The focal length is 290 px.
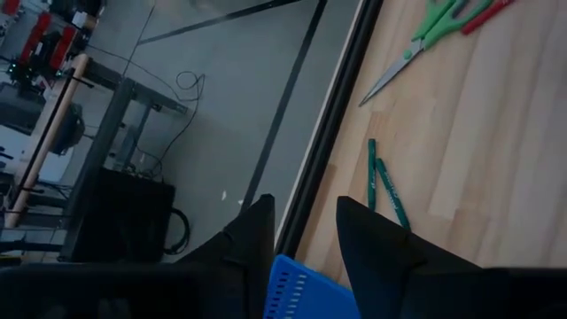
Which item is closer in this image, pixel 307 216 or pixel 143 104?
pixel 307 216

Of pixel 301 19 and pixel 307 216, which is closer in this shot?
pixel 307 216

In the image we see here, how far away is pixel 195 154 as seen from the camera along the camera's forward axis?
223.2cm

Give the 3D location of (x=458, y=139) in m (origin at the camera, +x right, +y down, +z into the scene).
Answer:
(0.171, -0.022, 0.281)

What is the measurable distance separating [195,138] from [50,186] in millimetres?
1413

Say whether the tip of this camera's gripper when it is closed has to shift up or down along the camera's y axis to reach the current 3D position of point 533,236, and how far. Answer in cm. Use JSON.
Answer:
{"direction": "down", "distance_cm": 3.9}

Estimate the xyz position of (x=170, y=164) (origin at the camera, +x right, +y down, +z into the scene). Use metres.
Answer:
(-0.972, 0.020, 2.426)

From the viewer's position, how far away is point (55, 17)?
12.930 feet

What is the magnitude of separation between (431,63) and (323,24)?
5.275 feet

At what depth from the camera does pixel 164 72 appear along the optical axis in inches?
123.02

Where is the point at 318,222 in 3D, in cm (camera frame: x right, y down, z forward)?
(4.1, 7.5, 35.4)

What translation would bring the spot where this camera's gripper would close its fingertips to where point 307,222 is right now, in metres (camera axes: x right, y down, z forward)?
(0.019, 0.058, 0.255)

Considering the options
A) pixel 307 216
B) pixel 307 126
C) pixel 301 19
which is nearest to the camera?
pixel 307 216

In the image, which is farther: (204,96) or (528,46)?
(204,96)

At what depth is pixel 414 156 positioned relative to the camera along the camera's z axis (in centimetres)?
30.4

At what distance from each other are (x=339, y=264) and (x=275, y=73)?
1738mm

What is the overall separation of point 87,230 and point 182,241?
555mm

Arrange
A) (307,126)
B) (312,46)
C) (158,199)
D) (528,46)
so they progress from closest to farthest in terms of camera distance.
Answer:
(528,46) < (307,126) < (312,46) < (158,199)

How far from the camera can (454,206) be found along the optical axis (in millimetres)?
265

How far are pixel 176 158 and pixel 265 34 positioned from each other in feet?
4.01

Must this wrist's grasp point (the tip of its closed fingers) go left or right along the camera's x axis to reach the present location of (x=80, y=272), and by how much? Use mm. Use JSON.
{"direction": "left", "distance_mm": 35}

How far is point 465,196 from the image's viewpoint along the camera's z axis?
262mm

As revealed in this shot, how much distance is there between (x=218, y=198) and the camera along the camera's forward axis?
188.0 centimetres

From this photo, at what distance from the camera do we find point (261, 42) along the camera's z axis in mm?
2122

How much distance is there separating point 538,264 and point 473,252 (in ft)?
0.14

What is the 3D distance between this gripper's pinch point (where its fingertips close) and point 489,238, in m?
0.21

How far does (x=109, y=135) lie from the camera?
2106 mm
